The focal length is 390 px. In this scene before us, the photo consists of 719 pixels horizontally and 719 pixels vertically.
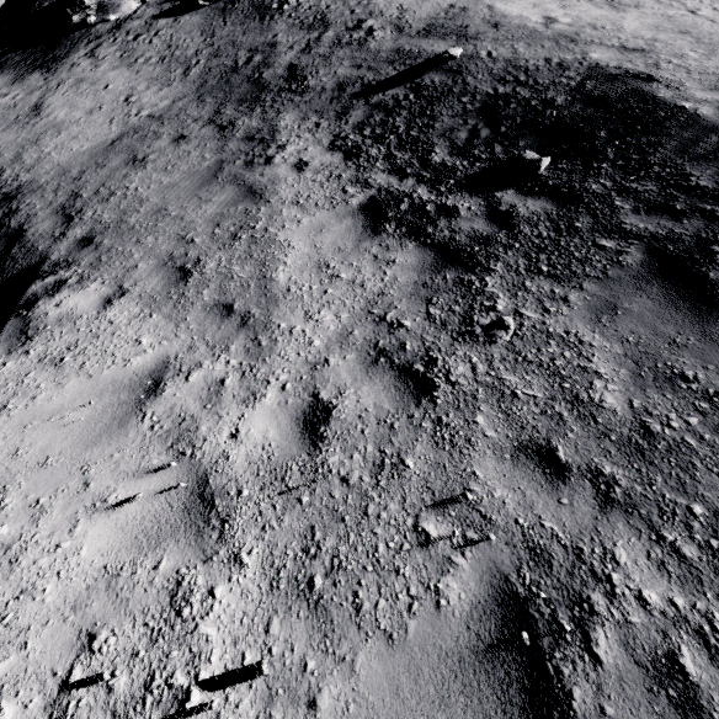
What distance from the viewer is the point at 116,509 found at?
3.23 m

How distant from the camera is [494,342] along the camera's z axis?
13.1ft

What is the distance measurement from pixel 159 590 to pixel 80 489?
1250 mm

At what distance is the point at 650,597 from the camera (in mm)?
2314

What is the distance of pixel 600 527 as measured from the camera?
2629 millimetres

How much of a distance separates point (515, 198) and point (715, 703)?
5.89 metres

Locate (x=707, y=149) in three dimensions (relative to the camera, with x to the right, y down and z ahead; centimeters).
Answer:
(514, -310, 561)

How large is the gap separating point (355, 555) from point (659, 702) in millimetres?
1809

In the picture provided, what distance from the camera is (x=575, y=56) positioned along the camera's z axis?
869 cm

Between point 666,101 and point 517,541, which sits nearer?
point 517,541

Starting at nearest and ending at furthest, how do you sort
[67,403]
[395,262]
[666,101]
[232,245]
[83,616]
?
[83,616], [67,403], [395,262], [232,245], [666,101]

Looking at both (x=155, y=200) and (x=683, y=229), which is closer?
(x=683, y=229)

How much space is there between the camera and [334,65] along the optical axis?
35.7 feet

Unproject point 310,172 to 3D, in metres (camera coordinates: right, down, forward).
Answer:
(-0.90, -3.50, 7.39)

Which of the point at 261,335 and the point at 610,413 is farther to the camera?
the point at 261,335

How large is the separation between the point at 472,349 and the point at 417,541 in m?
1.98

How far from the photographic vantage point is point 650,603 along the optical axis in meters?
2.29

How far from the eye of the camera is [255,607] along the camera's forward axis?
2.68 metres

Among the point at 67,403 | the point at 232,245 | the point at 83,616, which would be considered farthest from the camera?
the point at 232,245

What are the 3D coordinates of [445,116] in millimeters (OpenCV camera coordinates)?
(1844, -5214, 8323)

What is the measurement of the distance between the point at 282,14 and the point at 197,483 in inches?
653

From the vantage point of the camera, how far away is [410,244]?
5.61m

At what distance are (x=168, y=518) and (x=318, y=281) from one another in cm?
325
